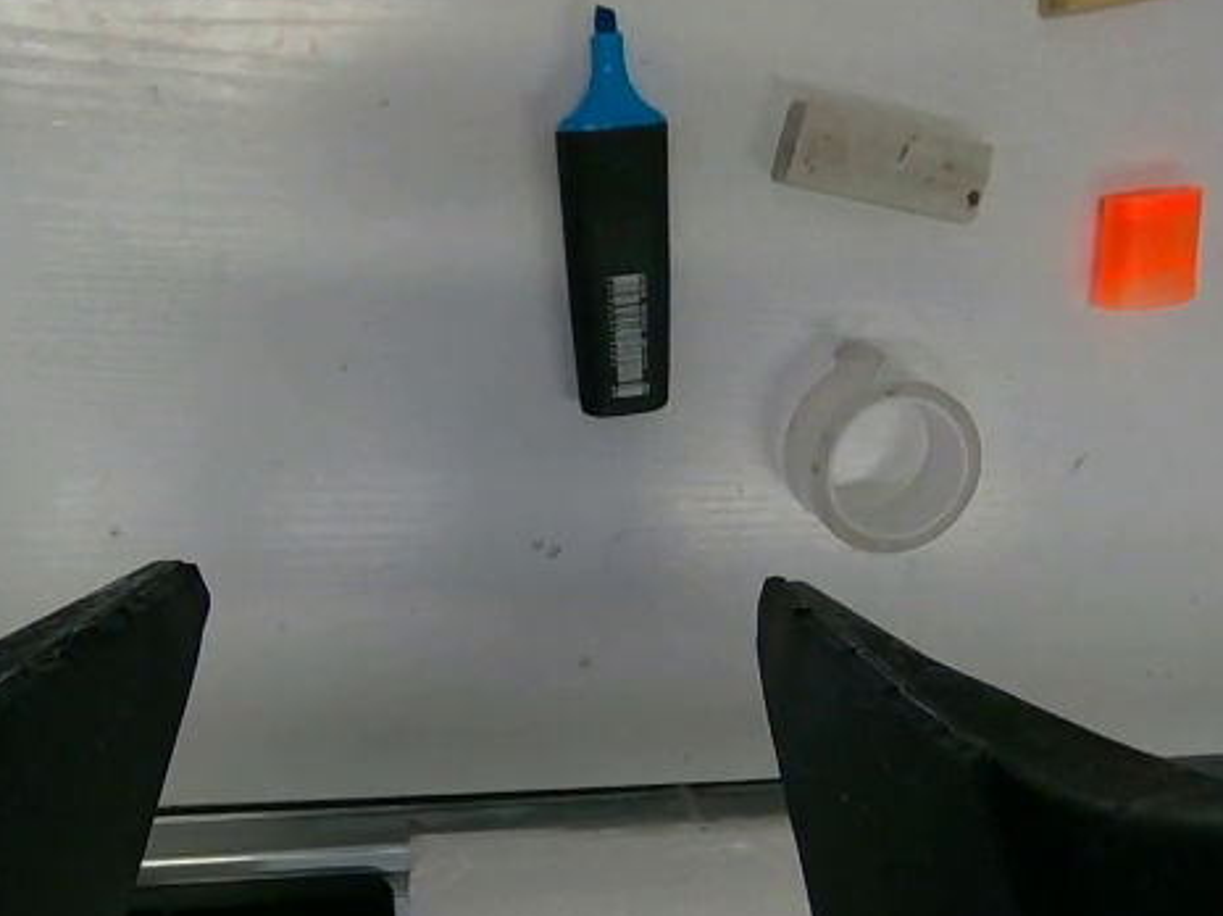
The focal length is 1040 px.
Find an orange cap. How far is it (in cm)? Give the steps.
Location: (1150, 230)
Opposite edges: (1146, 190), (1146, 309)
Size in the image = 309 - 190 = 119 px
Real size ≈ 3.2 cm
Depth = focal length * real size / size in the image = 1040 * 3.2 / 119 = 28.0 cm
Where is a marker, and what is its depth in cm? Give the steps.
Location: (611, 140)
Opposite edges: (608, 9), (617, 414)
Size in the image = sqrt((617 - 608)^2 + (414 - 9)^2) = 405 px
Real size ≈ 9.9 cm
Depth = focal length * real size / size in the image = 1040 * 9.9 / 405 = 25.4 cm
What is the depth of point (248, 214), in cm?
25.3
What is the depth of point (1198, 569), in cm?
33.1
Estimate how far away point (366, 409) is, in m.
0.274
